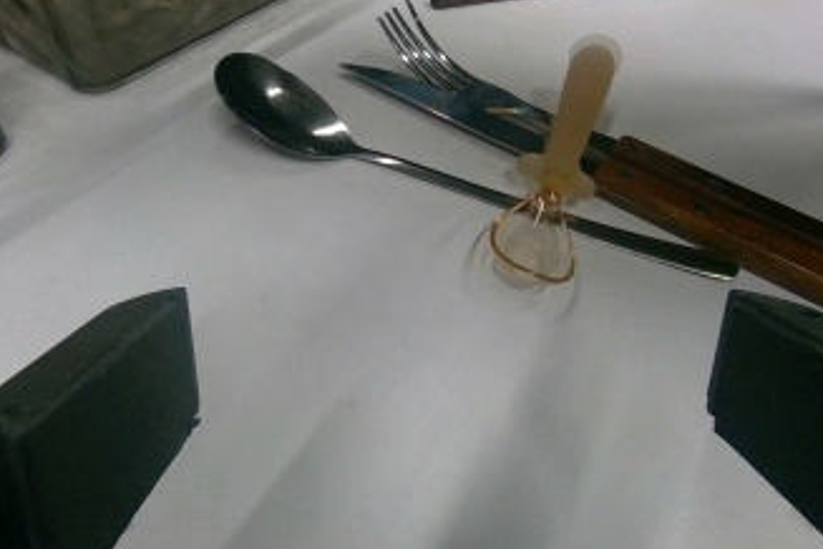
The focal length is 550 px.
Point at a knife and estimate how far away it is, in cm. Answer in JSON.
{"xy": [816, 260], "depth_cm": 17.5}
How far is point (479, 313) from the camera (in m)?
0.159
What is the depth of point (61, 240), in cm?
15.5
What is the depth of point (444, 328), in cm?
15.4
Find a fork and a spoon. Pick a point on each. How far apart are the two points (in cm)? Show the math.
Fork: at (419, 51), depth ≈ 22.9 cm
Spoon: at (275, 101), depth ≈ 18.1 cm
Difference in the image plane ≈ 6.1 cm
Depth difference = 22.9 - 18.1 = 4.8 cm
Distance = √(difference in the image plane² + depth difference²) = √(6.1² + 4.8²) = 7.8 cm
